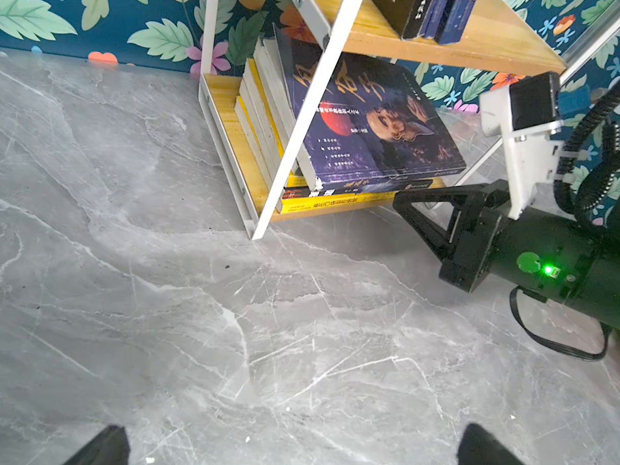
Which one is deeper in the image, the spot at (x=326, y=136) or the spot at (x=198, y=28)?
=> the spot at (x=198, y=28)
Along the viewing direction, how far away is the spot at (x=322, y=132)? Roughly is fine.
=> 31 centimeters
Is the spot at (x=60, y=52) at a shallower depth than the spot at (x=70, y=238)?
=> no
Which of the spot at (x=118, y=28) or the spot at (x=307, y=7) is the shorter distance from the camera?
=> the spot at (x=307, y=7)
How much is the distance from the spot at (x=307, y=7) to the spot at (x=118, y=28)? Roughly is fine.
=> 33 centimeters
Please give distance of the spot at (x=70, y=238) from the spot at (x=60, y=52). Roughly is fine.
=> 26 centimeters
